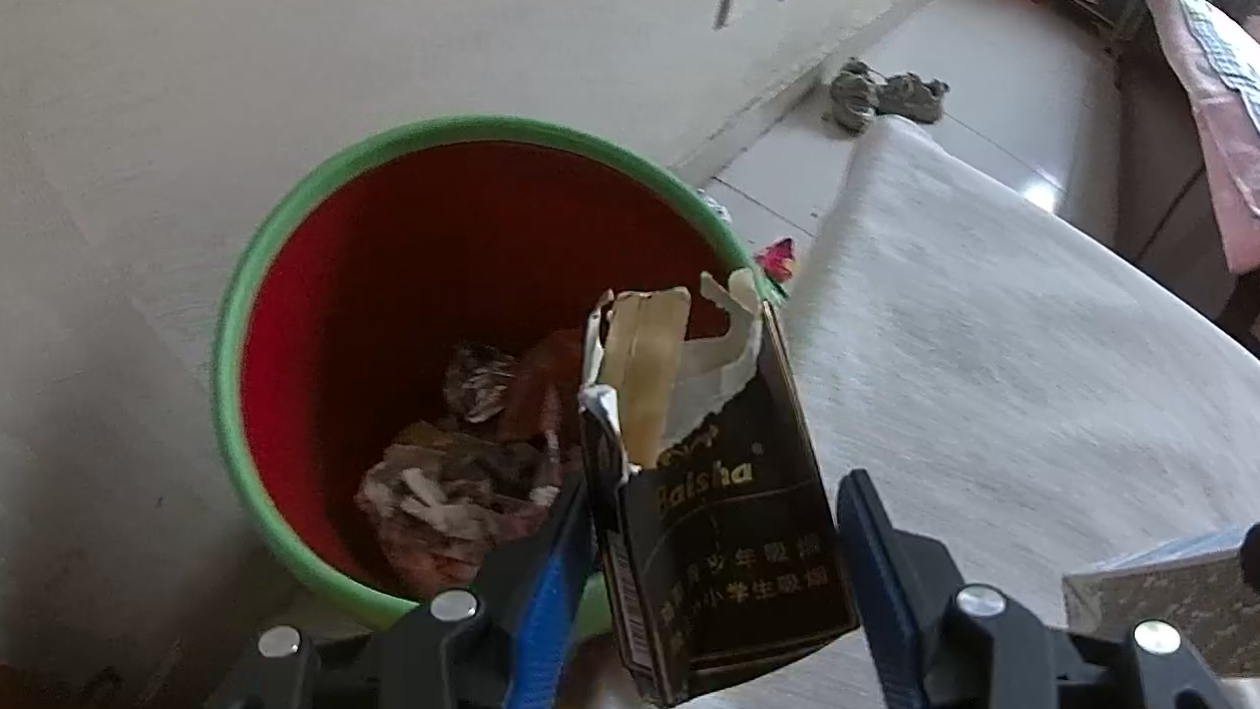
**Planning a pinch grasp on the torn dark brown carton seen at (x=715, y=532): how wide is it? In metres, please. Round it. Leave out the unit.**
0.04

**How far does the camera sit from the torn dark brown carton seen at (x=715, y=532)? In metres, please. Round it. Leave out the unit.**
0.12

